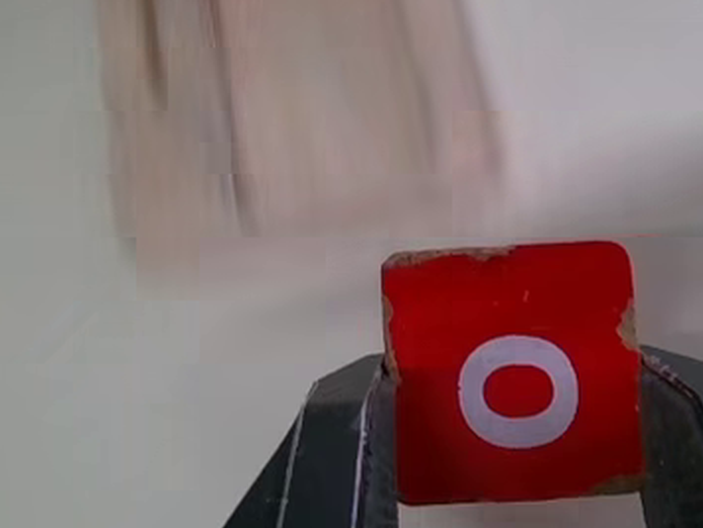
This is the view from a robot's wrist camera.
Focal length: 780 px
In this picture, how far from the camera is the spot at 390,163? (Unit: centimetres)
Approx. 14 cm

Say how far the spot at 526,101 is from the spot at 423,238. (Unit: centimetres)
Approx. 3 cm

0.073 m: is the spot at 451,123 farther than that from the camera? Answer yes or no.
Yes

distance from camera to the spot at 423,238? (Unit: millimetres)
Approx. 136 mm

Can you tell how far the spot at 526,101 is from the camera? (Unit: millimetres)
Approx. 143 mm

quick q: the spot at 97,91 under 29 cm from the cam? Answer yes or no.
Yes

